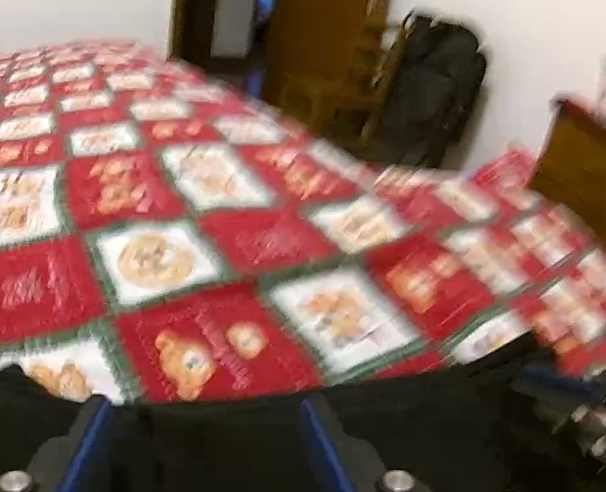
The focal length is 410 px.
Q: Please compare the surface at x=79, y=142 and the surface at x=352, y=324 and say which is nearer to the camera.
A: The surface at x=352, y=324.
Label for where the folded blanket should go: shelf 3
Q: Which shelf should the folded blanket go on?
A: The folded blanket should go on shelf 3.
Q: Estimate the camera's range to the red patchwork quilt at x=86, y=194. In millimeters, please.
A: Approximately 325 millimetres.
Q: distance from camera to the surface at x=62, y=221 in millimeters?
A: Approximately 288 millimetres.
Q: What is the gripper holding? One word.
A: Nothing
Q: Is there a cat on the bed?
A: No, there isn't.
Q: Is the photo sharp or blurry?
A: Somewhat blurry
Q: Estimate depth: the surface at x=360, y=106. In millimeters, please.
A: Approximately 1909 millimetres.
